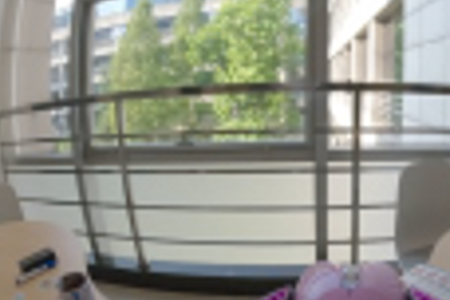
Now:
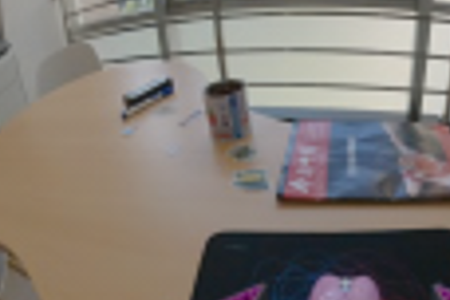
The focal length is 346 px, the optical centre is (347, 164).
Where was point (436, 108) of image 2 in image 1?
[342, 258]
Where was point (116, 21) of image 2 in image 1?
[42, 161]
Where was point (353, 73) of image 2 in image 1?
[256, 229]
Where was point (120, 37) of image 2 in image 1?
[46, 177]
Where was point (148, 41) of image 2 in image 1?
[68, 187]
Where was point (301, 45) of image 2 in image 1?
[204, 203]
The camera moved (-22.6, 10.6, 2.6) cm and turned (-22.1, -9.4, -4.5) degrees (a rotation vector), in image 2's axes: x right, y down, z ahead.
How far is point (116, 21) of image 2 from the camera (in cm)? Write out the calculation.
Same point in image 1: (42, 161)
Lens distortion: too large to triangulate
Estimated depth: about 175.1 cm
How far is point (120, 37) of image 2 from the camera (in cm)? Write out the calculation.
Same point in image 1: (46, 177)
Lens distortion: too large to triangulate
Estimated depth: about 181.0 cm
